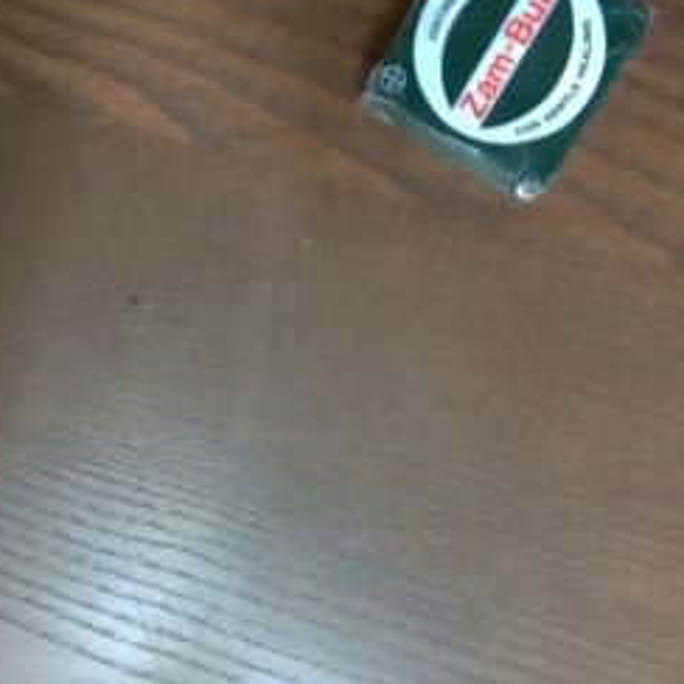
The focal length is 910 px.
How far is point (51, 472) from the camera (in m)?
0.312
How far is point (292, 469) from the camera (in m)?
0.307
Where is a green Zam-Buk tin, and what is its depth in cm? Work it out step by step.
Pixel: (520, 35)
Endpoints: (415, 3), (595, 111)
Size in pixels = sqrt((595 - 415)^2 + (111 - 3)^2) = 210 px
Physical size ≈ 6.1 cm
Distance from the camera = focal length * physical size / size in pixels = 910 * 6.1 / 210 = 26.4 cm
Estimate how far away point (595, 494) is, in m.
0.302
